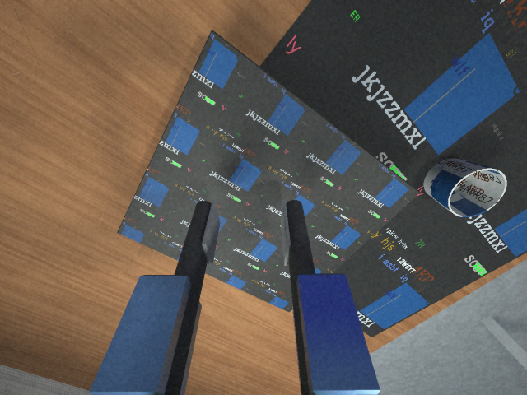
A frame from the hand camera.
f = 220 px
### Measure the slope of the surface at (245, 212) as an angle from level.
approximately 0 degrees

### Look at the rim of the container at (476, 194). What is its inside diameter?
approximately 4.4 centimetres

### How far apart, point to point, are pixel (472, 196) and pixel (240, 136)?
approximately 22.7 centimetres

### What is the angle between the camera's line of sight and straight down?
approximately 26 degrees

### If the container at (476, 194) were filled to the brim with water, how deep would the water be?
approximately 3.3 centimetres

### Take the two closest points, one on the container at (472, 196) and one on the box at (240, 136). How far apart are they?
approximately 2.9 centimetres

